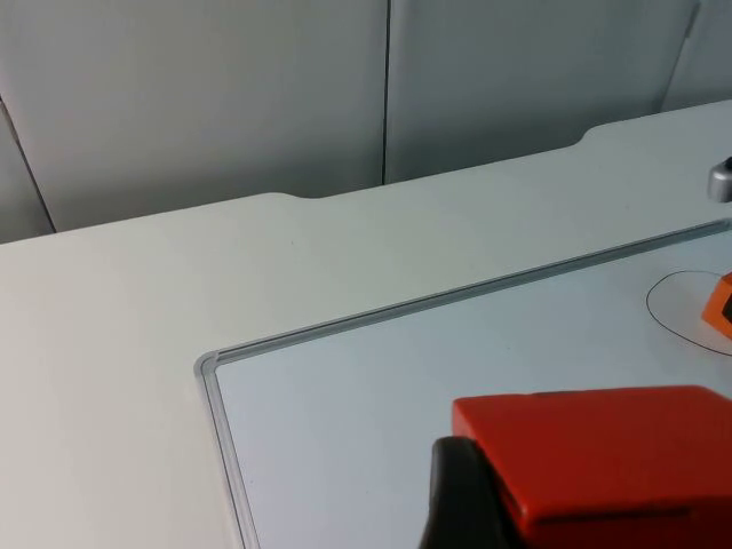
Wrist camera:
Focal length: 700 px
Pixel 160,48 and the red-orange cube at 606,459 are 69 centimetres apart.
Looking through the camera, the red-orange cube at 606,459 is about 11 centimetres away.
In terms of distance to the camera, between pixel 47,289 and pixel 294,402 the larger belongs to pixel 47,289.
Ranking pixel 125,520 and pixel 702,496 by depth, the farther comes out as pixel 125,520.
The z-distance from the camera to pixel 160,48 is 70 centimetres.
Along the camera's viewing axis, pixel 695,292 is 68 centimetres out.
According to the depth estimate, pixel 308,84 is 77 centimetres from the camera.
